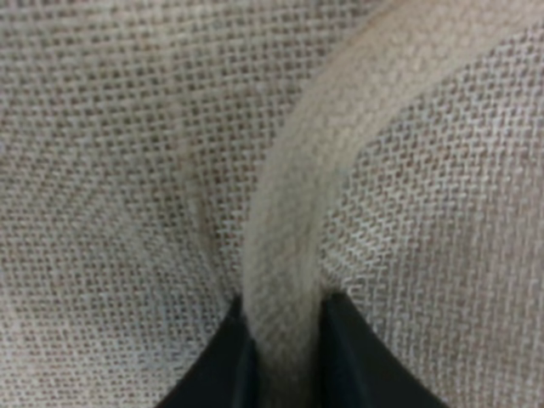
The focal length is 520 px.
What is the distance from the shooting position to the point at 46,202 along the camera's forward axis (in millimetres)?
100

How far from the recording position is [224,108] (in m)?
0.094

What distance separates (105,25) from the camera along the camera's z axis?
0.090m

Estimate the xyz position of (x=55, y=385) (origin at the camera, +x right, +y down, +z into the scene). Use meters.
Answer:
(-0.047, 0.040, 0.114)

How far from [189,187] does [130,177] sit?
0.011 meters

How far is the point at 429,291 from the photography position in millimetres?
108

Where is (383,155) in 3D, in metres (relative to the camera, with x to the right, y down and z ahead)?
(0.021, -0.009, 0.099)

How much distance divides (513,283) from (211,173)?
6.5 centimetres

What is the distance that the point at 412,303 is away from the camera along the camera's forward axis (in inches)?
4.26

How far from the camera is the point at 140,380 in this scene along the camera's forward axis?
0.114 metres

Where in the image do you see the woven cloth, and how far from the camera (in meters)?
(111,170), 0.097 meters

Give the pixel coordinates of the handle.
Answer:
(293,213)

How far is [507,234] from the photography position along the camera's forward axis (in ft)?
0.339

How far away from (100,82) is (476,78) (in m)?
0.068

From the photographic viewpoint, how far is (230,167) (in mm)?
98

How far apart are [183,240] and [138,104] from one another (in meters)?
0.028
